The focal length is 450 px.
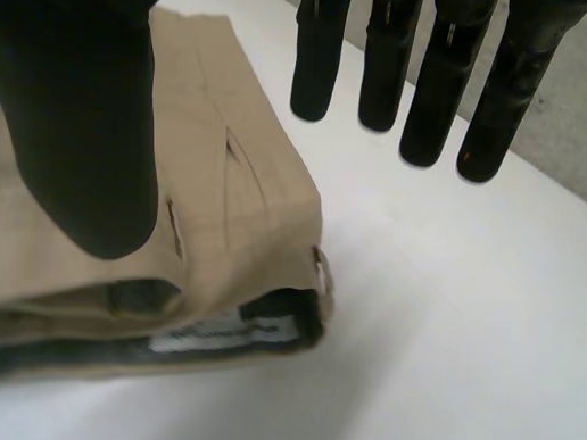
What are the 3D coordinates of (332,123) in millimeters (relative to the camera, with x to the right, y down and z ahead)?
(47, -115, 535)

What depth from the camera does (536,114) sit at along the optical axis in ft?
1.960

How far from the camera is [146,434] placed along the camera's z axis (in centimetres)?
27.1

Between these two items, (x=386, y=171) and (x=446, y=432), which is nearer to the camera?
(x=446, y=432)

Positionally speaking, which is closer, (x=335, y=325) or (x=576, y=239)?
(x=335, y=325)

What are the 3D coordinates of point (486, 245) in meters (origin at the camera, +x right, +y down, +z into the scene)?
(0.206, 0.027, 0.468)

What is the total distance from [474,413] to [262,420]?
0.540 feet

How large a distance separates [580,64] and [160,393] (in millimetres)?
605

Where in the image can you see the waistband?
(288, 259)

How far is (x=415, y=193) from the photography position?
19.35 inches

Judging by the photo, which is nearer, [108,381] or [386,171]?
[108,381]

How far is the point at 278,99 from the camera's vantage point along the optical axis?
0.548m

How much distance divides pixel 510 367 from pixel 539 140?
0.371 m

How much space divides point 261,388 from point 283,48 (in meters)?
0.494

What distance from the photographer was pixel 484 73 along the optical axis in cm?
62.0

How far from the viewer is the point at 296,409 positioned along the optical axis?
30.3 centimetres

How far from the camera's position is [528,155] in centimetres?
61.9

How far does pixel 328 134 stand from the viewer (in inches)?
20.43
